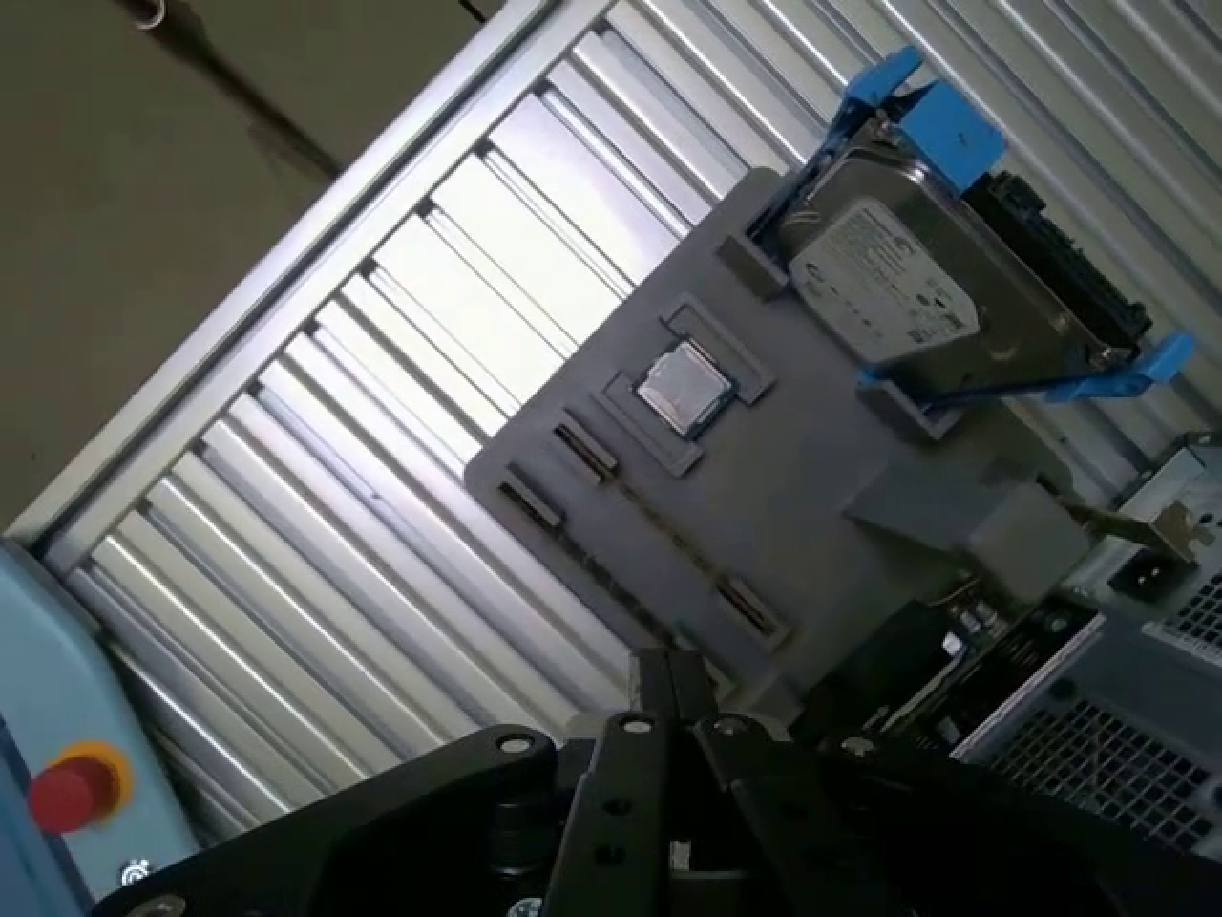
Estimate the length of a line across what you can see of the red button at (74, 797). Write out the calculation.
Actual span ≈ 2.9 cm
Edges: (57, 763), (88, 825)
Span in pixels = √((88 - 57)² + (825 - 763)²) = 69 px
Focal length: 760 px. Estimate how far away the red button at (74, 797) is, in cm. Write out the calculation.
Distance = focal length · actual span / span in pixels = 760 · 2.9 / 69 = 31.9 cm
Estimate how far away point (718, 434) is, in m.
0.355
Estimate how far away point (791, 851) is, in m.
0.078
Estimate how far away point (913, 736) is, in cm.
34.8
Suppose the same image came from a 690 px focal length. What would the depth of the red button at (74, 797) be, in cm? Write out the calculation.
Distance = focal length · actual span / span in pixels = 690 · 2.9 / 69 = 29.0 cm
